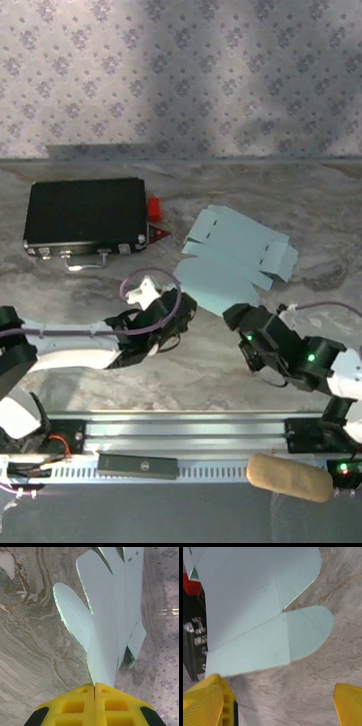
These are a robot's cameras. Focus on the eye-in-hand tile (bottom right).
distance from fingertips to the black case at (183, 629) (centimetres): 34
